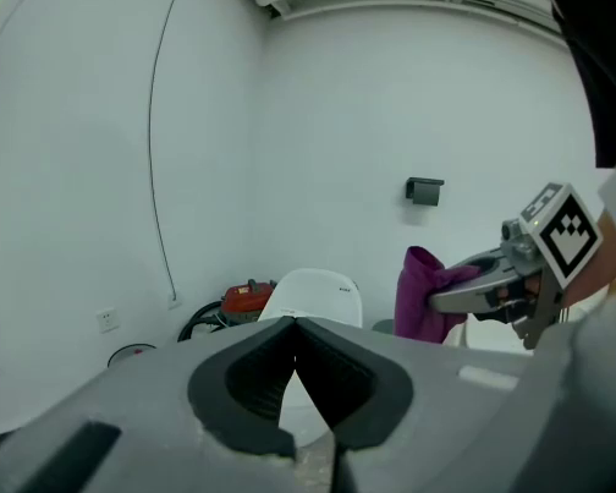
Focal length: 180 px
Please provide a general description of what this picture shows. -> The picture shows a white-walled room seen from above a gripper's dark jaws, with a white seat-like object, a red machine in the corner, a dark holder on the wall, and another hand-held gripper bearing a black-and-white marker and holding a purple cloth.
Tell me the distance between the camera and point (182, 120). In centimetres, please. No need to be exact. -> 64 centimetres.
Relative to the spot near (312, 291), how far back does point (268, 208) sit, in centimetres? No need to be exact. -> 41 centimetres.
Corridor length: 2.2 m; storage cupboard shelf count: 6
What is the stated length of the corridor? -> 2.2 m
How far is the spot near (312, 291) located from point (279, 152), in centimetres? No need to be exact. -> 91 centimetres.
Is it the case that point (268, 109) is closer to the camera than point (154, 176)? -> No.
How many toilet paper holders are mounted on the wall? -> One
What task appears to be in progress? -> A person appears to be using a hand-held gripper to handle a purple cloth, possibly for cleaning in a bathroom.
